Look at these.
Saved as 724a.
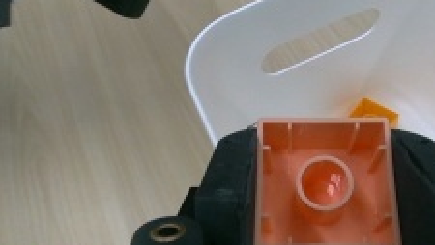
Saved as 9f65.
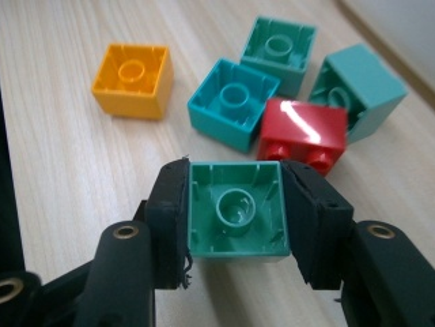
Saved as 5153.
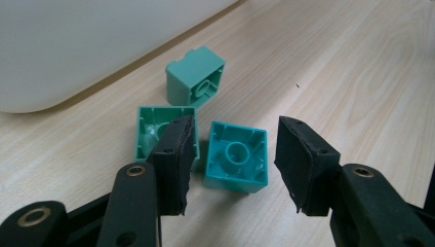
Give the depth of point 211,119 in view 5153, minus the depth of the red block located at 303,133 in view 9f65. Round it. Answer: 4 cm
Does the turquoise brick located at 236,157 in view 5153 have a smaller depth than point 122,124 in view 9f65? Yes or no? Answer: yes
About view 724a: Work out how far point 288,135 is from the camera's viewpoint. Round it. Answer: 10 cm
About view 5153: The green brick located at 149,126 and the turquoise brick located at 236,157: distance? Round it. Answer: 5 cm
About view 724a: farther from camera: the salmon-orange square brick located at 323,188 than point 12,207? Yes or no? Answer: no
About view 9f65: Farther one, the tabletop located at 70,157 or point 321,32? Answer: point 321,32
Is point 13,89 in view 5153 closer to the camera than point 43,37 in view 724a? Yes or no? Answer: yes
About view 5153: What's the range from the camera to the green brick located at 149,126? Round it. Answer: 13 cm
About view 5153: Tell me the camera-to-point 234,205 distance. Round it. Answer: 12 cm
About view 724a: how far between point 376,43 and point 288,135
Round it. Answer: 21 cm
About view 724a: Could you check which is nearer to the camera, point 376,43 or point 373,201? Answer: point 373,201
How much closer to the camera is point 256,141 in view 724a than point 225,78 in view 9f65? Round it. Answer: 5 cm
